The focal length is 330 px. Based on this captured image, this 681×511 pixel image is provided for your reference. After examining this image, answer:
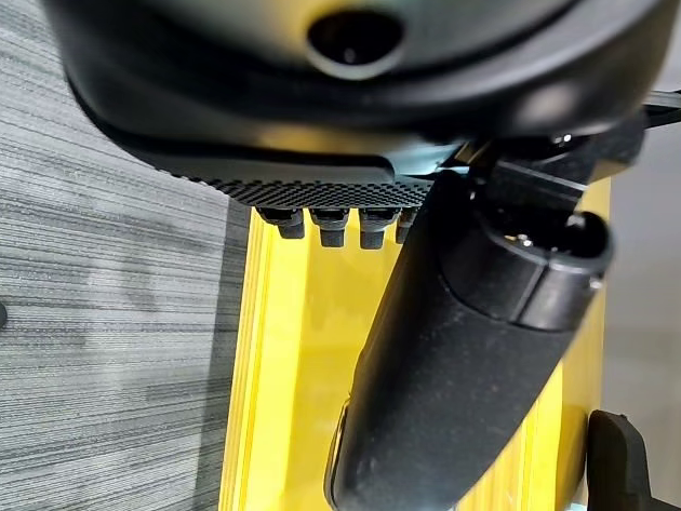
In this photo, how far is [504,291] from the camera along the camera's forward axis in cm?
6.0

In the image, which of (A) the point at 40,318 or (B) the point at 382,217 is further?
(A) the point at 40,318

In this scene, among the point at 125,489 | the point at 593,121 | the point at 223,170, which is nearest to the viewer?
the point at 593,121

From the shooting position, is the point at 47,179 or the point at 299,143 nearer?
the point at 299,143

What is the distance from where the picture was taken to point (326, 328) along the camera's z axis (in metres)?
0.608

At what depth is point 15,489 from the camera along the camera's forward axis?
0.469m

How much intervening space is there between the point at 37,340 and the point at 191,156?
2.045ft

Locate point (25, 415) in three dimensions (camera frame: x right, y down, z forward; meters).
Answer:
(-0.462, 0.235, 0.484)

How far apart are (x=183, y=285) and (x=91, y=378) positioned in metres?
0.202

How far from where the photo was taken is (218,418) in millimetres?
688

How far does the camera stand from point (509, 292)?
5.9cm

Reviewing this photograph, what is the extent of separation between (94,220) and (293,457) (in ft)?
1.692

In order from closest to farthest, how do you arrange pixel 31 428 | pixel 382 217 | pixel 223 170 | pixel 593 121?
pixel 593 121, pixel 223 170, pixel 382 217, pixel 31 428

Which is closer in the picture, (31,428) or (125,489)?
(31,428)

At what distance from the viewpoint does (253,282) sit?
54.0 centimetres

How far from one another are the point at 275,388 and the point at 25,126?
0.539 m

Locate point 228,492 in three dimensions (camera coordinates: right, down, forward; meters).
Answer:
(-0.175, 0.370, 0.508)

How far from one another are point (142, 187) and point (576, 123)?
68.2cm

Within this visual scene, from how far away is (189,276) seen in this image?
0.655m

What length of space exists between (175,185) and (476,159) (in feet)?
2.228

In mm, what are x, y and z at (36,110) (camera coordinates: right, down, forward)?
(-452, -215, 507)

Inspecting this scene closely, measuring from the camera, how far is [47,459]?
498mm

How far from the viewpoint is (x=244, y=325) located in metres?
0.546
